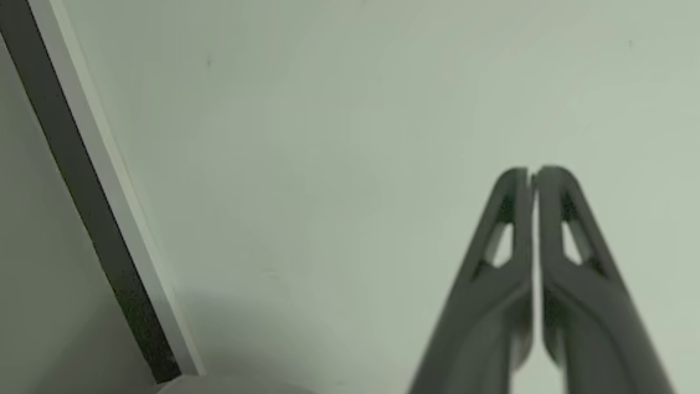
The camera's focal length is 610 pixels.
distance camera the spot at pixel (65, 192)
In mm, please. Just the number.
794
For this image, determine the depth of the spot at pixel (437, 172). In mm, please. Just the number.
673
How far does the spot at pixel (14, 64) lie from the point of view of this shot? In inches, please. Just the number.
28.0
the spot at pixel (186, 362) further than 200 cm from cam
no
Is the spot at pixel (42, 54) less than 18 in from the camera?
no
